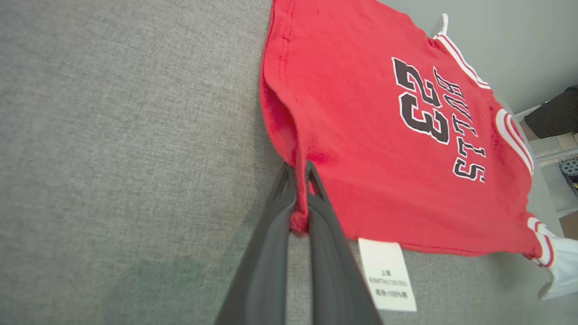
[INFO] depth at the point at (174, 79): 12.5 cm
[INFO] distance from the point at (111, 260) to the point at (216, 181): 5.6 cm
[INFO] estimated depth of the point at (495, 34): 65.9 cm
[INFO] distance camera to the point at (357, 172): 16.5 cm
